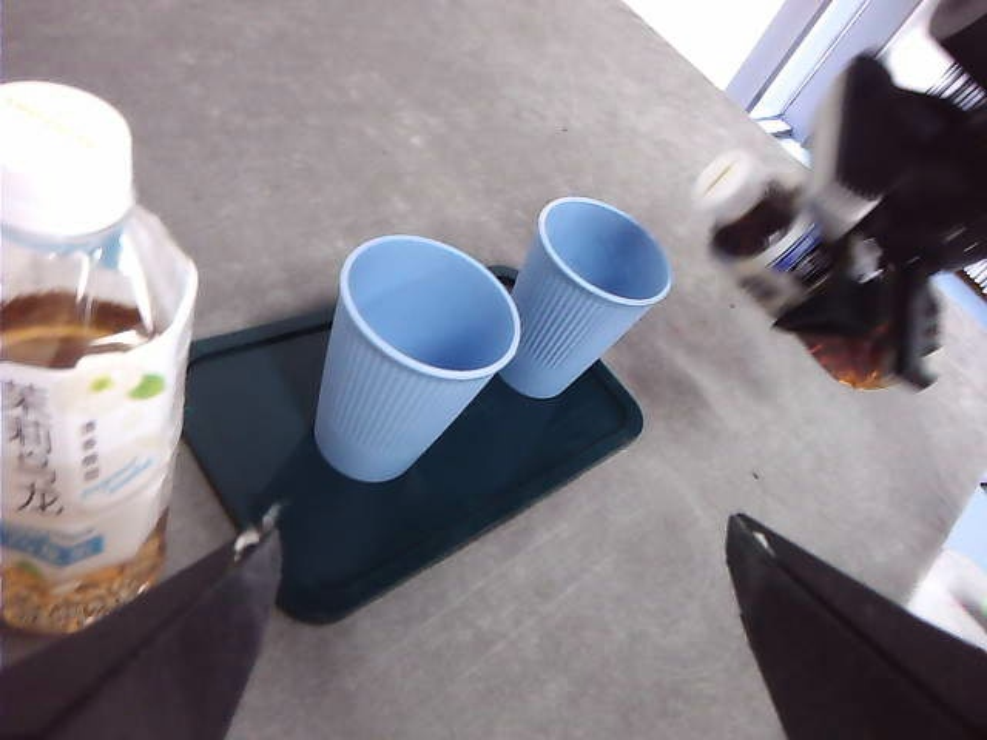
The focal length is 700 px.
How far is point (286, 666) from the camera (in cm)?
30.0
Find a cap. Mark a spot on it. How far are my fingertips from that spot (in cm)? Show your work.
Where the fingertips would meet: at (510, 539), depth ≈ 12.3 cm
Cap: at (67, 162), depth ≈ 14.2 cm
Forward = object depth - fingertip depth = 14.2 - 12.3 = 1.9 cm
Right of the fingertips ≈ -8.9 cm
Down from the fingertips ≈ -7.2 cm
Distance = sqrt(forward^2 + right^2 + down^2) = sqrt(1.9^2 + (-8.9)^2 + (-7.2)^2) = 11.6 cm
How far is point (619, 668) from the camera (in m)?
0.363
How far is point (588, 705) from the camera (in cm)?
34.4
